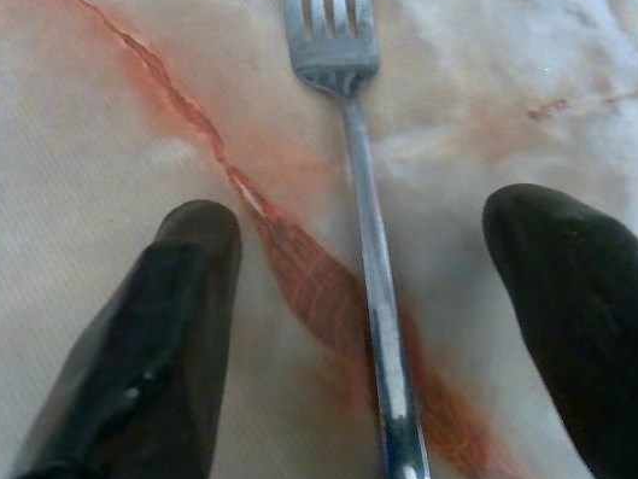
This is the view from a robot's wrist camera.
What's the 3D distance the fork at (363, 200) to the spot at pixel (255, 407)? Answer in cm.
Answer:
5.0 cm
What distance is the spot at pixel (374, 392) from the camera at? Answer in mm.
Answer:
95 mm
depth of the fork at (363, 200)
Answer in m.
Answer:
0.111 m
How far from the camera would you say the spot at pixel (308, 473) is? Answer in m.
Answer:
0.091 m
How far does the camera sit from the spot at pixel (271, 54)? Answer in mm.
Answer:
125 mm
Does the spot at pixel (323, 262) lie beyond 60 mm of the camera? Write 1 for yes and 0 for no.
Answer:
1
